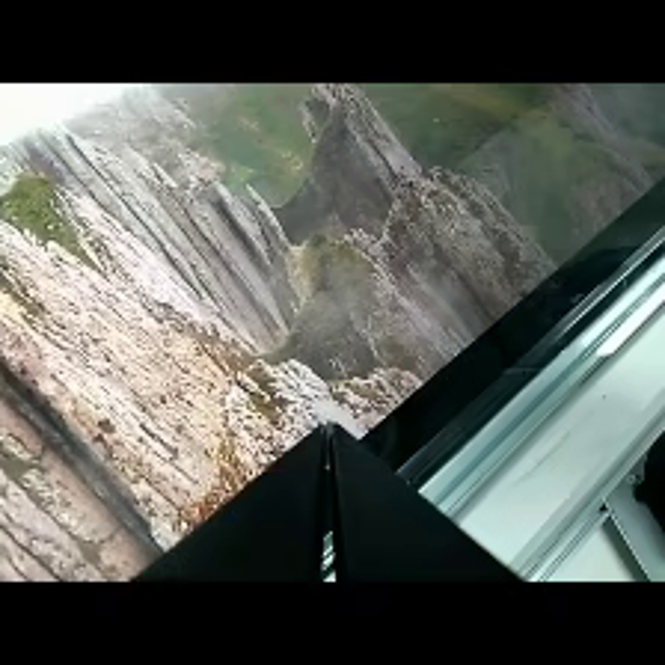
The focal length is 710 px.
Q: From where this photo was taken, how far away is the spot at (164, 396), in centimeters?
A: I'd estimate 48.1 cm.
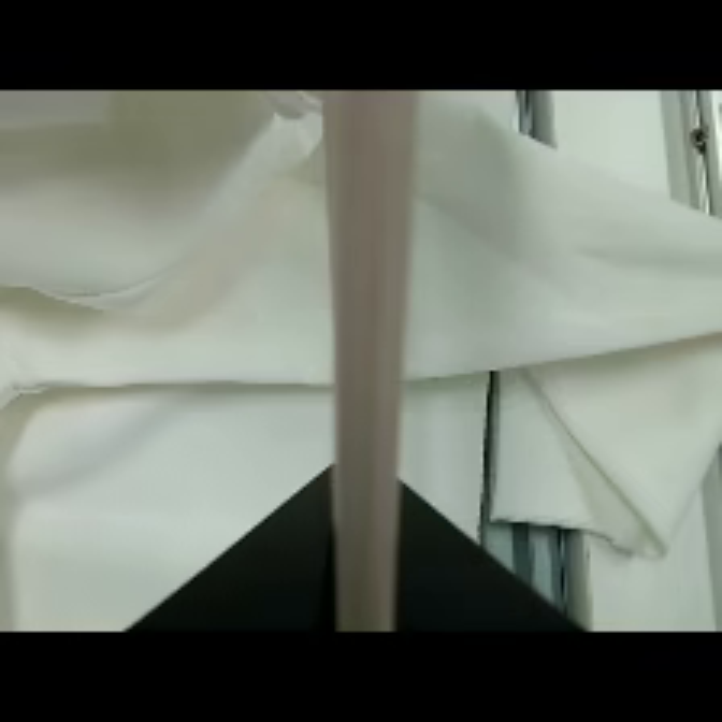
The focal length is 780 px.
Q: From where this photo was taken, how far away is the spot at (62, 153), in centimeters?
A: I'd estimate 25.9 cm.
